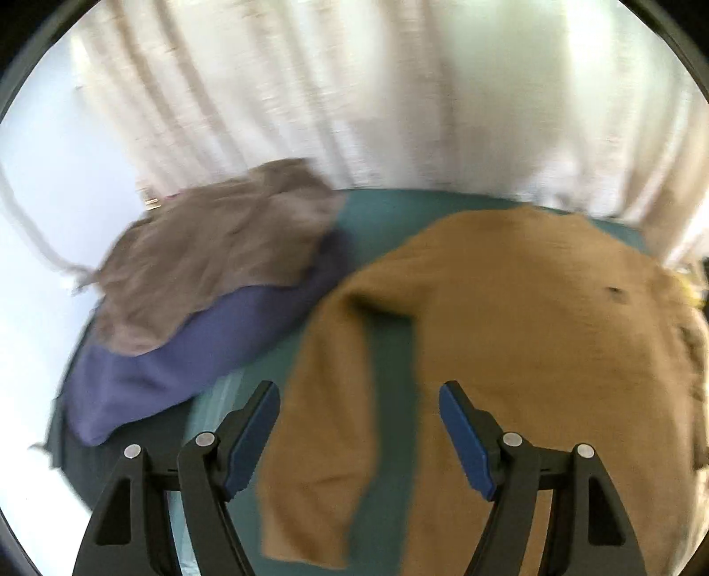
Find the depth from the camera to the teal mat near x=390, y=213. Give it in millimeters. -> 416 mm
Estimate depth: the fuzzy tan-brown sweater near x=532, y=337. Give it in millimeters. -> 265 mm
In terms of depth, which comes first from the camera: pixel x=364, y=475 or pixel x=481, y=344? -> Pixel x=364, y=475
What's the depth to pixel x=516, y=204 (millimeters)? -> 397 mm
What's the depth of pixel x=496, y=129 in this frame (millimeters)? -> 293 mm
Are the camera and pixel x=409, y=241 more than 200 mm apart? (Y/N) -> Y
